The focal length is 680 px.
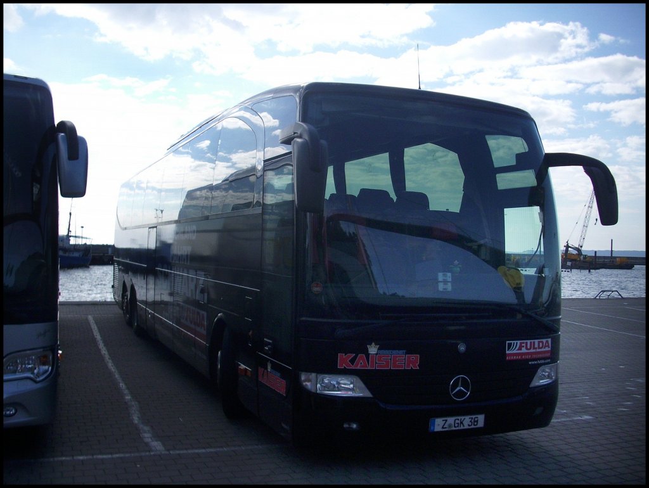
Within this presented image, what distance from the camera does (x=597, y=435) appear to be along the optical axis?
7203 millimetres

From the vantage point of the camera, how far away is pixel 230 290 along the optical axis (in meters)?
7.18

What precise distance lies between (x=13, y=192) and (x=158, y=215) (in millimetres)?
6004

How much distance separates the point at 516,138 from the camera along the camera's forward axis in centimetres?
637

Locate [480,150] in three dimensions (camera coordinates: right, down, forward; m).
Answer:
(1.42, -0.85, 6.21)

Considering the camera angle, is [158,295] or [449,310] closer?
[449,310]

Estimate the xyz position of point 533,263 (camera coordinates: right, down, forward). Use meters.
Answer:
(1.85, 0.18, 6.06)

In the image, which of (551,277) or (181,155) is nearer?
(551,277)

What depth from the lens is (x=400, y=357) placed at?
549 cm

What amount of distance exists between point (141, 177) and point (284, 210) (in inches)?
343

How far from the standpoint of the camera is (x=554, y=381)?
622 centimetres

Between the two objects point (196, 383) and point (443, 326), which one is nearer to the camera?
point (443, 326)

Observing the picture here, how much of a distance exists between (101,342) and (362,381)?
9.15 m

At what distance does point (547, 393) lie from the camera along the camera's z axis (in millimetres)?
6145

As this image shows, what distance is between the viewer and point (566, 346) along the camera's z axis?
14.5 m

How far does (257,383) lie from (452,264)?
213cm

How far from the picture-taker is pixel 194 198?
906 centimetres

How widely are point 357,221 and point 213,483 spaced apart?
234cm

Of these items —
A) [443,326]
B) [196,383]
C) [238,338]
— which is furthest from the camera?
[196,383]

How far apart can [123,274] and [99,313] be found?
420 centimetres

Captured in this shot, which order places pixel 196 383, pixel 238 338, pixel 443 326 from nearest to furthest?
pixel 443 326
pixel 238 338
pixel 196 383

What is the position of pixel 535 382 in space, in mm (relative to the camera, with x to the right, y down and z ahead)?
(1879, 1231, 6074)

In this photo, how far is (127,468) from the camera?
562 cm
